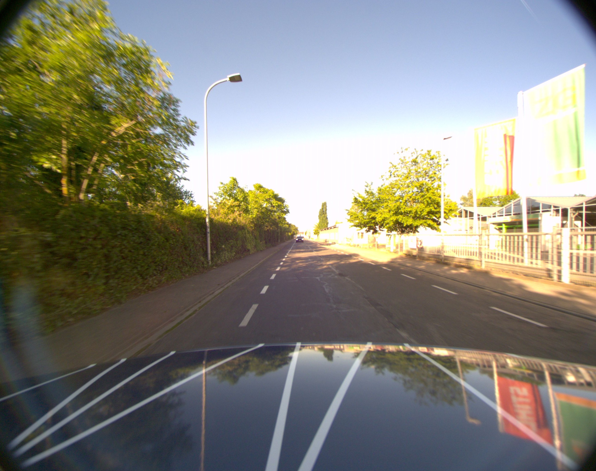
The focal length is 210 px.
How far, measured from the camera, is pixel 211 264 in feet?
33.5

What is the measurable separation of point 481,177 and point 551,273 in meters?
5.23

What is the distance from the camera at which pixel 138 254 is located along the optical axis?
222 inches

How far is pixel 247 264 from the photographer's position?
1236cm

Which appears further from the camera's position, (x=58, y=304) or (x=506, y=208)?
(x=506, y=208)

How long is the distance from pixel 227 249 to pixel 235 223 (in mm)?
2538

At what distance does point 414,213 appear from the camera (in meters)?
14.2

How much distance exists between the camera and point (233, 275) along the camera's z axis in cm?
910

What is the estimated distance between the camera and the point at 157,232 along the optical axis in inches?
276

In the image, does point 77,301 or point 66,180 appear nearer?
point 77,301

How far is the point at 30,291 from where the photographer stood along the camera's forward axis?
132 inches

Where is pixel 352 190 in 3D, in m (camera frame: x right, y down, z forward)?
(5.49, -4.78, 21.40)

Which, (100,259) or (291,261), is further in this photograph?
(291,261)

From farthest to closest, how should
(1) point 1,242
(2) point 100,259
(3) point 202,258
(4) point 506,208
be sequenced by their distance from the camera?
(4) point 506,208
(3) point 202,258
(2) point 100,259
(1) point 1,242

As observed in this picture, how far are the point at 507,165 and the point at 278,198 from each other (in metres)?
22.3

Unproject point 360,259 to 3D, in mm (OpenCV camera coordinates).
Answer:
(3629, 1291, 12291)

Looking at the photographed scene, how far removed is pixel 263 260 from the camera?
14.4m

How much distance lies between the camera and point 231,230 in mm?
12963

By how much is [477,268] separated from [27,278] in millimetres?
13259

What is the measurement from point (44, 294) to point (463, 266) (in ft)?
44.2

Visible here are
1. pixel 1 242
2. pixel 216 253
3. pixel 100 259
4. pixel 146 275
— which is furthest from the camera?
pixel 216 253

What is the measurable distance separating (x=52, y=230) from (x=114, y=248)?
4.01 feet

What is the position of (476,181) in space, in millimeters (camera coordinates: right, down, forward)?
(8583, -2716, 10118)
